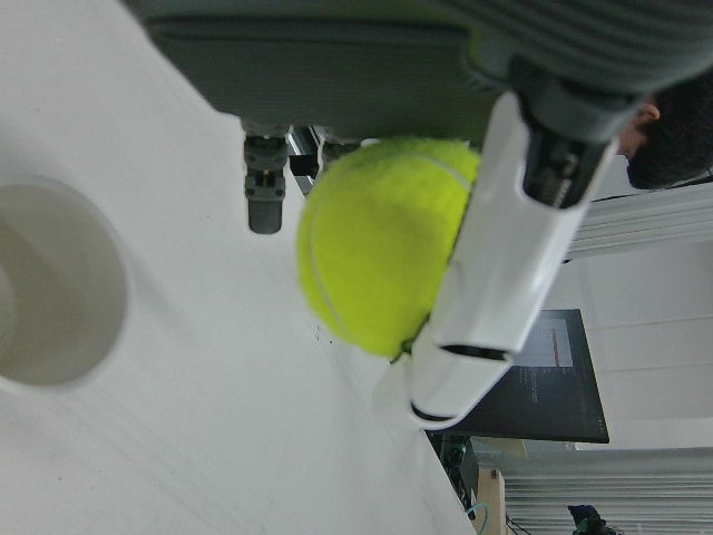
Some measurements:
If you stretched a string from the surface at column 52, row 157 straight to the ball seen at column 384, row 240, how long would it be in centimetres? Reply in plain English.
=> The actual distance between the surface at column 52, row 157 and the ball seen at column 384, row 240 is close to 29 cm.
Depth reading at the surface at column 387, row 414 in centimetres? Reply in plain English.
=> The estimated depth of the surface at column 387, row 414 from the camera is 14 cm.
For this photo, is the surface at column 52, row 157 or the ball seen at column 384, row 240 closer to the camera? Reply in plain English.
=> The surface at column 52, row 157 and the ball seen at column 384, row 240 differ in depth, and the closer of them is the ball seen at column 384, row 240.
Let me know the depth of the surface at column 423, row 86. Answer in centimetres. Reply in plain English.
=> From where the picture was taken, the surface at column 423, row 86 is about 9 cm away.
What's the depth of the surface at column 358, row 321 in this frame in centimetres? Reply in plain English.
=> The estimated depth of the surface at column 358, row 321 from the camera is 13 cm.
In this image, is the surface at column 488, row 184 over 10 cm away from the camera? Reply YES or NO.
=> NO.
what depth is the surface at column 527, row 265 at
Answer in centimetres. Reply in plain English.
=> The surface at column 527, row 265 lies at roughly 8 cm from the camera.
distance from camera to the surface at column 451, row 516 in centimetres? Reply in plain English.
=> The distance from the camera to the surface at column 451, row 516 comes out to 100 cm.
